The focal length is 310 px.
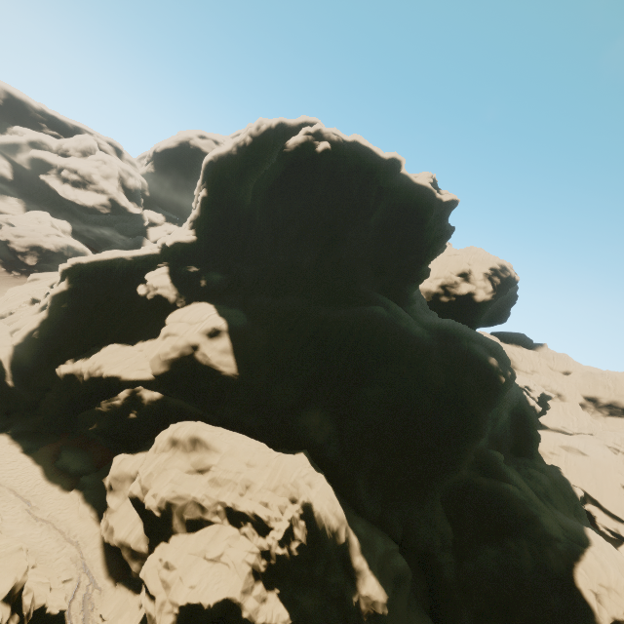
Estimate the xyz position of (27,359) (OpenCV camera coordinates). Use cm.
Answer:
(-3069, 511, 3369)

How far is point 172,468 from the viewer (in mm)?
20312

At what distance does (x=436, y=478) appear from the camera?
31562 millimetres

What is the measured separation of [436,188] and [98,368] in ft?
170

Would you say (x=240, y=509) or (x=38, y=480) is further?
(x=38, y=480)

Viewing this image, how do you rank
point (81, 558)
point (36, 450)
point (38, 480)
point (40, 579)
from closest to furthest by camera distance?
point (40, 579) < point (81, 558) < point (38, 480) < point (36, 450)

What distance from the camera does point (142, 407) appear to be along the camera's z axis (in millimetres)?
27719

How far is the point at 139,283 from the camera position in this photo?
35281mm

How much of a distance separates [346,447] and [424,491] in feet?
30.9

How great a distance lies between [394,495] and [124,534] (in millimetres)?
23402

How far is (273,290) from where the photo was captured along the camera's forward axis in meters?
39.7

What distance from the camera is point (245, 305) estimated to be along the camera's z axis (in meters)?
37.2

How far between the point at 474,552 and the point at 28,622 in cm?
3421

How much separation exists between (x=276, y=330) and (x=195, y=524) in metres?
19.9

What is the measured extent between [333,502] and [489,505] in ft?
68.6

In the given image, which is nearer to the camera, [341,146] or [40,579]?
[40,579]

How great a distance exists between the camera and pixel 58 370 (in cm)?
3008

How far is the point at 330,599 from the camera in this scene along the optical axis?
1989cm

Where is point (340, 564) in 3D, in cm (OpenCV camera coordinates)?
(198, 1739, 2153)

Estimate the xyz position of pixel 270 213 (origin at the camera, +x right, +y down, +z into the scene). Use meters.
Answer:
(-5.01, -11.96, 37.72)

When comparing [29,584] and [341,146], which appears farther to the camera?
[341,146]

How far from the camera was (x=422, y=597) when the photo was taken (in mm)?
27609

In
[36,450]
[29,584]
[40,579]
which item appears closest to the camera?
[29,584]
